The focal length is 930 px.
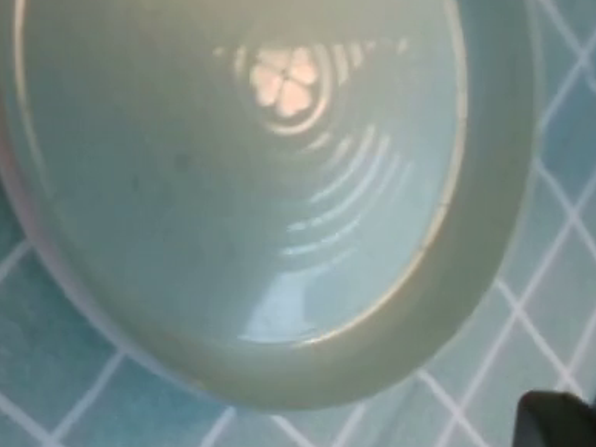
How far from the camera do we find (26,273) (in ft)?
0.850

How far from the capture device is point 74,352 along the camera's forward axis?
0.884 ft

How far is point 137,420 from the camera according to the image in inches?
11.19

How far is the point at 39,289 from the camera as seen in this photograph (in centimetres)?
26.2

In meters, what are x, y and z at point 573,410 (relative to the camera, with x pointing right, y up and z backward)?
(0.031, -0.021, -0.109)

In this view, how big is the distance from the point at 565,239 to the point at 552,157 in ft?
0.125

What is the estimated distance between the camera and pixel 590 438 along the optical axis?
0.329 feet

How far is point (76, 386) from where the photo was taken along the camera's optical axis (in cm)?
27.0

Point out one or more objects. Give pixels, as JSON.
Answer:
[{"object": "pale mint-green plate", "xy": [245, 110]}]

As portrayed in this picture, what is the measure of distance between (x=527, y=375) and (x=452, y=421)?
5.0cm

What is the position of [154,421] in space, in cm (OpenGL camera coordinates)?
(-4.4, -6.1, -28.8)

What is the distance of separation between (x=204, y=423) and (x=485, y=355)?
141mm

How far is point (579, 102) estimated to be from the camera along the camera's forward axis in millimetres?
428

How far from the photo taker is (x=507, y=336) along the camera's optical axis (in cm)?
40.0
